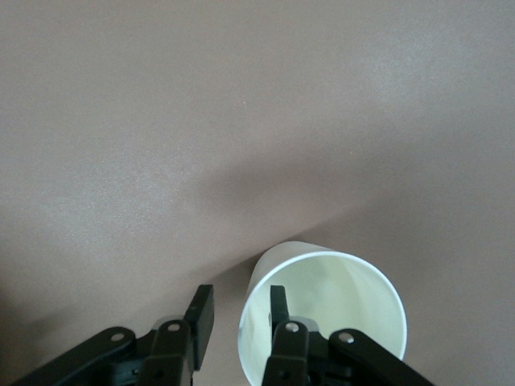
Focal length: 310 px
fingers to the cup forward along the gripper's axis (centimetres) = 4.3
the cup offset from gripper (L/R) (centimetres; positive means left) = -6.1
